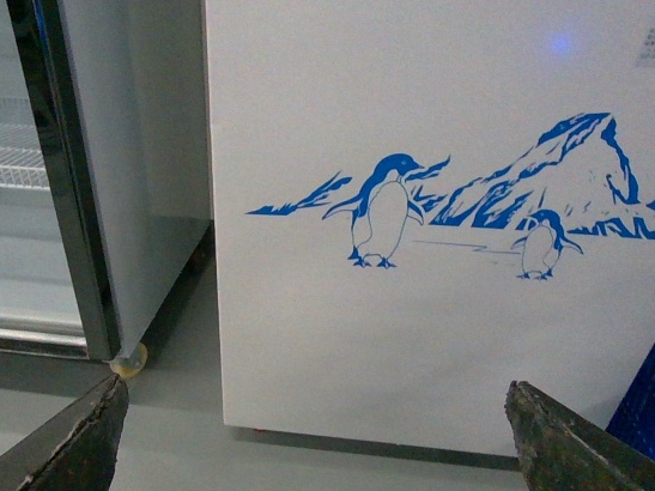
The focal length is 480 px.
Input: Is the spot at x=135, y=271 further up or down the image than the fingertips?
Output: up
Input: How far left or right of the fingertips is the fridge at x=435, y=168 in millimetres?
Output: right: 140 mm
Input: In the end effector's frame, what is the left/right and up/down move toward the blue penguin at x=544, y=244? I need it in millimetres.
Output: right: 254 mm and down: 119 mm
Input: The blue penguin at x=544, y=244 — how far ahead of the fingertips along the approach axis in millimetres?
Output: roughly 344 mm
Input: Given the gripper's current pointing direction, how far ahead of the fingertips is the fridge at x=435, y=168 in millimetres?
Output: roughly 359 mm
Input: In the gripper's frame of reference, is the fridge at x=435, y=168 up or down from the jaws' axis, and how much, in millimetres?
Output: down: 49 mm
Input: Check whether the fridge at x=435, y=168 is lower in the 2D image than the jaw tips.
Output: no
